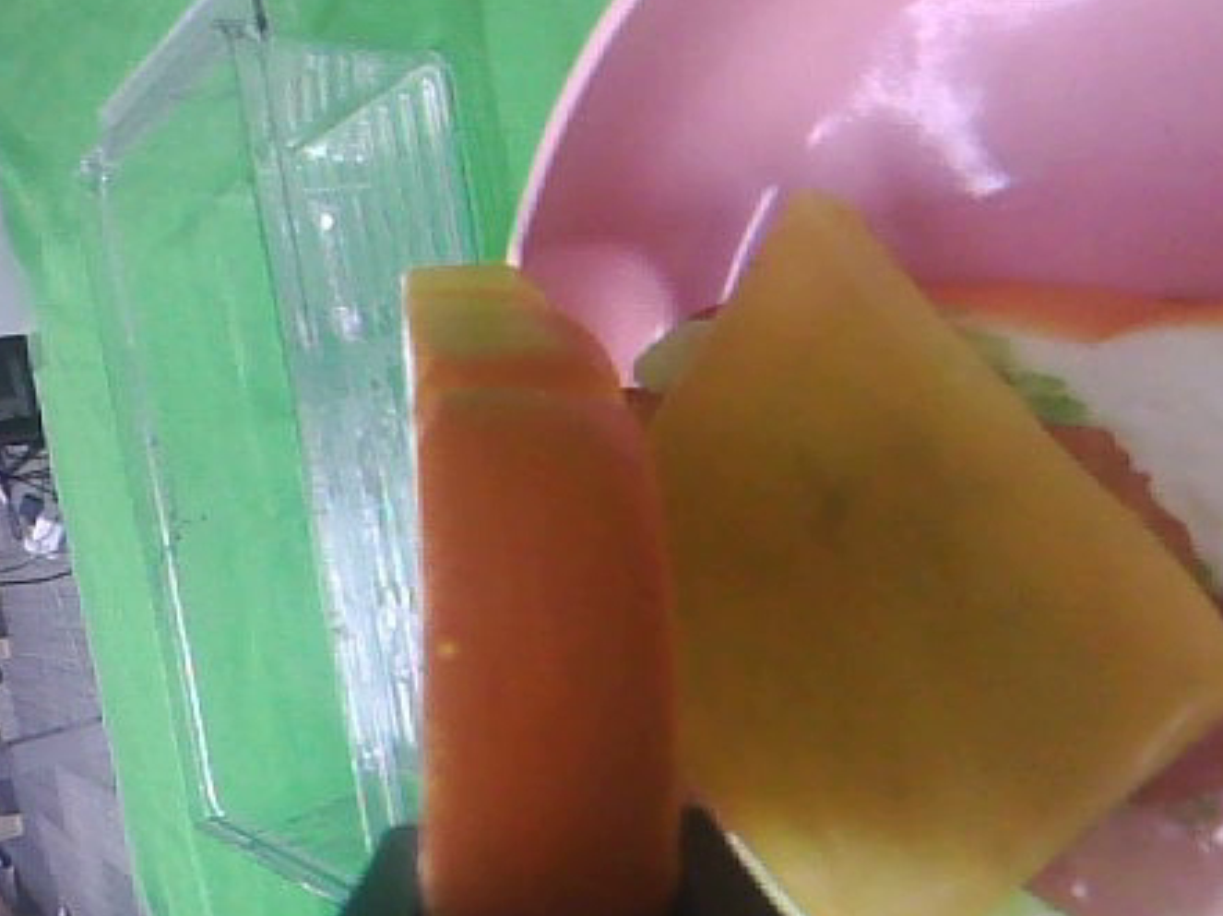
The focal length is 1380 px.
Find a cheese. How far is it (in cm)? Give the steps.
Position in the image: (944, 651)
Opposite edges: (678, 388), (1075, 832)
Span in the image = sqrt((1075 - 678)**2 + (832 - 388)**2) = 596 px
Physical span ~ 7.5 cm
Depth = focal length * physical span / span in the image = 1380 * 7.5 / 596 = 17.4 cm
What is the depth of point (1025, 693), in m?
0.150
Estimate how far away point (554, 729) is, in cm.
8.9
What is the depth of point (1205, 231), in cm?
15.6
